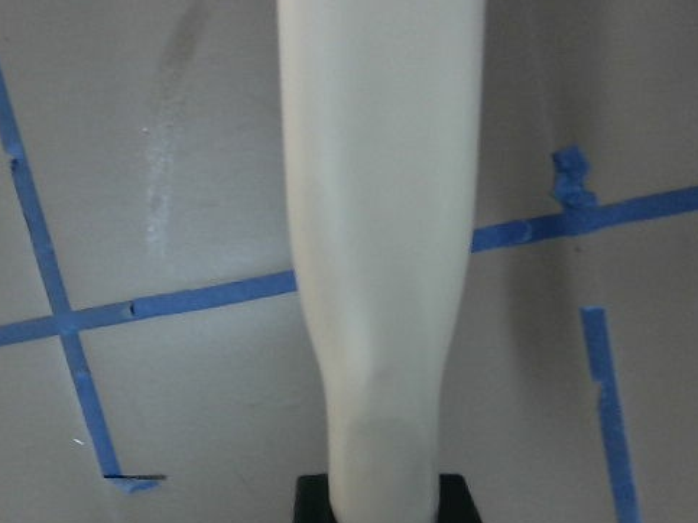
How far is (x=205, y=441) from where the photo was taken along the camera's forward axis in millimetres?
319

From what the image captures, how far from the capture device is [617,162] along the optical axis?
278 mm

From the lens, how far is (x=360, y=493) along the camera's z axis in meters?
0.136

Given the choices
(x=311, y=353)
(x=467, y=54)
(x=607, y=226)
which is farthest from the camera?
(x=311, y=353)

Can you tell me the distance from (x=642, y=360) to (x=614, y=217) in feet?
0.208

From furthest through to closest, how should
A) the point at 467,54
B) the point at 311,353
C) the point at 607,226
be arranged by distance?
the point at 311,353
the point at 607,226
the point at 467,54

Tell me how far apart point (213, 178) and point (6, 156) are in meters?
0.099

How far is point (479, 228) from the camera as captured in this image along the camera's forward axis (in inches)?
11.36

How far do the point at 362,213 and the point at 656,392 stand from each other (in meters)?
0.217

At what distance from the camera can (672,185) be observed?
0.911 feet

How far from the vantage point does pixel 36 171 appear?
0.307 m

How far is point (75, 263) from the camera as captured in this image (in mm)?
312

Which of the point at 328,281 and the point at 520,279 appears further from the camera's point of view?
the point at 520,279

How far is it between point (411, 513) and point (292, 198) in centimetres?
6.9

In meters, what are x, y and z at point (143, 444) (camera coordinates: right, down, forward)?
(-0.101, 0.090, 0.323)

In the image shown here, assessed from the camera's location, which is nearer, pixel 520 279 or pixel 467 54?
pixel 467 54

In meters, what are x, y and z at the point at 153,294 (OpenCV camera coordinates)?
(-0.091, 0.015, 0.310)

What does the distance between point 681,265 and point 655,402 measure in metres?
0.061

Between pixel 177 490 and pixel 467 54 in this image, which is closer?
pixel 467 54

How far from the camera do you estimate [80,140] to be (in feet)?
0.991

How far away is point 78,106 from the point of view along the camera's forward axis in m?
0.300

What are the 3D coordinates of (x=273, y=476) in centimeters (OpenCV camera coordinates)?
(-3.6, 10.3, 31.8)

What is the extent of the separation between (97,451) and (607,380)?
0.797 feet
